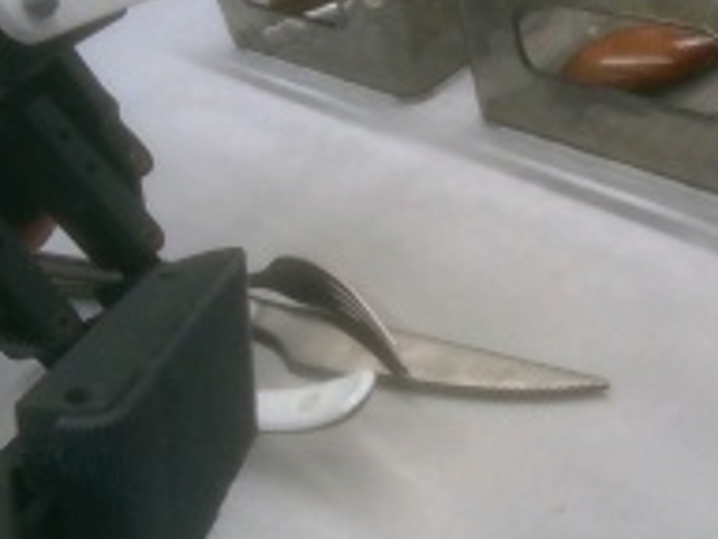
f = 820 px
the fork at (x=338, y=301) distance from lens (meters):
0.260
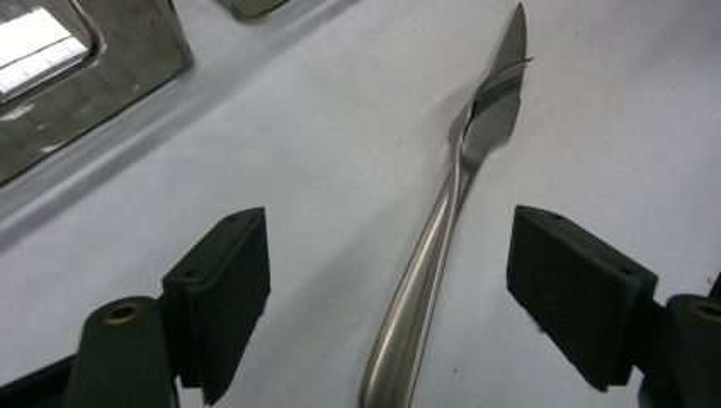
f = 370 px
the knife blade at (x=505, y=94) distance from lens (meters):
0.187
